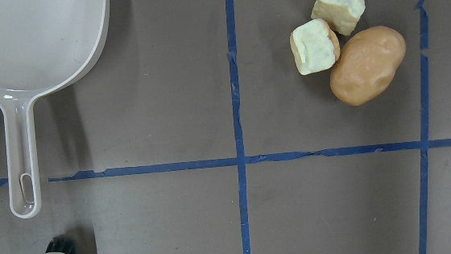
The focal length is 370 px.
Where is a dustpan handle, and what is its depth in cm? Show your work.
Pixel: (18, 116)
Endpoints: (16, 100), (25, 218)
Apparent size = sqrt((25 - 16)^2 + (218 - 100)^2) = 118 px
True size ≈ 13.3 cm
Depth = focal length * true size / apparent size = 370 * 13.3 / 118 = 41.7 cm
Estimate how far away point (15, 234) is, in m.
0.50
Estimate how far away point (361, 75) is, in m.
0.42
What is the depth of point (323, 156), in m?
0.48
